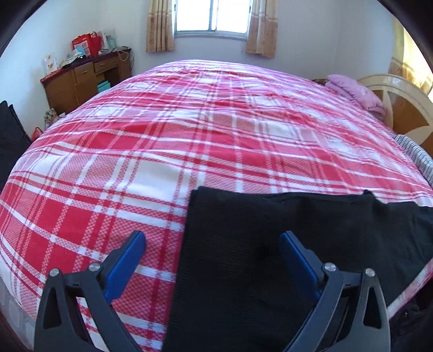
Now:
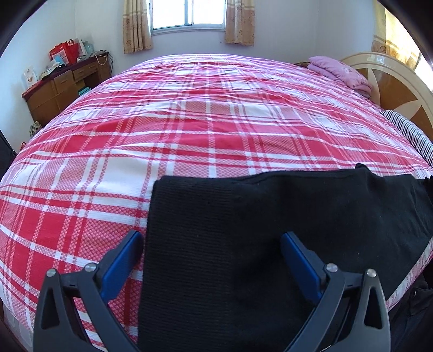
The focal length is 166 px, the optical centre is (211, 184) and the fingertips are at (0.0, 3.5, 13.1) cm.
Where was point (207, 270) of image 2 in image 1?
[236, 274]
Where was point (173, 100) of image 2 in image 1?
[200, 110]
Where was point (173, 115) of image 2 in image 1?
[201, 125]
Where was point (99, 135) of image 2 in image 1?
[128, 136]
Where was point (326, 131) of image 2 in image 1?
[340, 155]
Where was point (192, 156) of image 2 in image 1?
[221, 169]
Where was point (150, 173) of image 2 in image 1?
[181, 180]
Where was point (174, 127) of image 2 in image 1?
[203, 138]
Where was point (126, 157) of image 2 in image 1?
[159, 162]
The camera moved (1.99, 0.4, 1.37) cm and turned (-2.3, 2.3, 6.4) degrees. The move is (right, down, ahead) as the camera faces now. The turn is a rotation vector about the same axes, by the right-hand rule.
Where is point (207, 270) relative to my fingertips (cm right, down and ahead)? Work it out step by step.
In image 1: (236, 274)
Lens distortion: too large to triangulate
Depth ≈ 8.3 cm
Right of the camera ≈ -0.2 cm
Down from the camera ≈ 4.7 cm
From the fingertips = (right, down, depth) − fingertips = (-0.2, 4.7, 8.3) − (0.0, 3.5, 13.1) = (-0.2, 1.2, -4.8) cm
Between the fingers? maybe
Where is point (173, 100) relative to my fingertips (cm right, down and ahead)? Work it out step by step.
In image 1: (200, 110)
Lens distortion: too large to triangulate
Depth ≈ 25.0 cm
Right of the camera ≈ -6.4 cm
Down from the camera ≈ -14.2 cm
From the fingertips = (right, down, depth) − fingertips = (-6.4, -14.2, 25.0) − (0.0, 3.5, 13.1) = (-6.4, -17.7, 11.9) cm
Between the fingers? no
